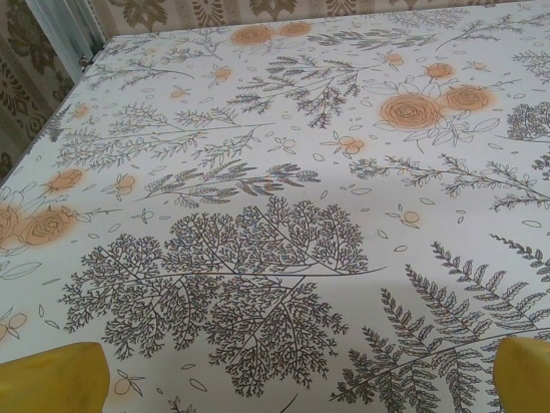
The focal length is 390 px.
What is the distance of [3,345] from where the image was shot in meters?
0.190

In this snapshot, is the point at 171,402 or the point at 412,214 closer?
the point at 171,402

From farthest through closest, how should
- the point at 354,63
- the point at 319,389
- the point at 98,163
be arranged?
1. the point at 354,63
2. the point at 98,163
3. the point at 319,389

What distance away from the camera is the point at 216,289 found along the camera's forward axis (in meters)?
0.193

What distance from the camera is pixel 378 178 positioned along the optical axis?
225mm

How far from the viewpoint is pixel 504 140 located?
0.760 ft

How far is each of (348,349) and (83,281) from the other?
14.1 centimetres

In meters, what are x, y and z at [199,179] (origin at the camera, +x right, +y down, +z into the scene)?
(-0.047, -0.017, 0.247)

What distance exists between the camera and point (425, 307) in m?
0.170

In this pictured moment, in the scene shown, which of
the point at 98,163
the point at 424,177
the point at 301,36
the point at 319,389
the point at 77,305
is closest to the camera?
the point at 319,389

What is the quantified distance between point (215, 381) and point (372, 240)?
0.100 metres

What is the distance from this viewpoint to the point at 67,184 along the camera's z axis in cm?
26.3

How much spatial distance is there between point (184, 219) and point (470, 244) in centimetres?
15.4

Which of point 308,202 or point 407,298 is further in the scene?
point 308,202

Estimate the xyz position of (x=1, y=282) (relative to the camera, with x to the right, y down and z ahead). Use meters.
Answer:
(-0.149, 0.041, 0.216)

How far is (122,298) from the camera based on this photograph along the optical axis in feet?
0.647

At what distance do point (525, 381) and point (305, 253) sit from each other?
127 millimetres

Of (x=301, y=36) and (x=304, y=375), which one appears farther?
(x=301, y=36)

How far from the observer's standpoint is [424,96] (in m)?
0.271

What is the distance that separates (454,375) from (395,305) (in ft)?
0.120

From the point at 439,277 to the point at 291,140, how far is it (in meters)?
0.129

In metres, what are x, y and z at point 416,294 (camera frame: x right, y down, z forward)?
(0.065, 0.040, 0.175)

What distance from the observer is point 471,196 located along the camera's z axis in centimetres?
20.7
